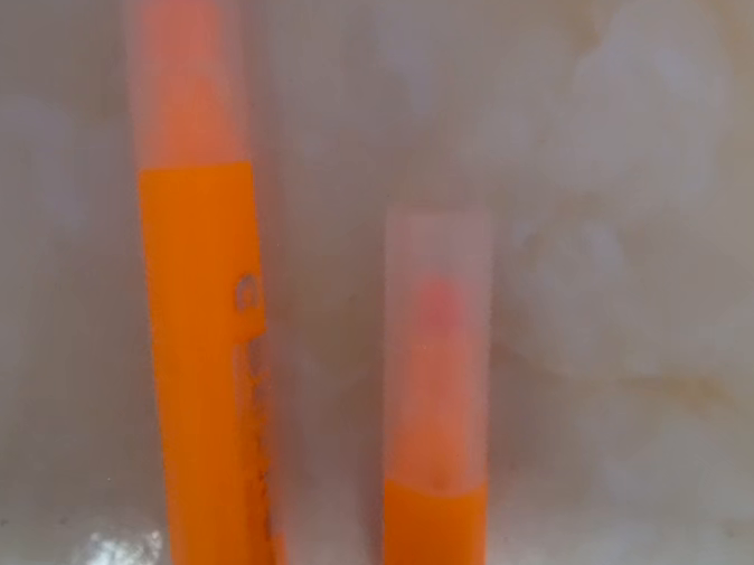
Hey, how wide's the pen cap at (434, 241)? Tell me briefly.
For the pen cap at (434, 241), the width is 1.5 centimeters.
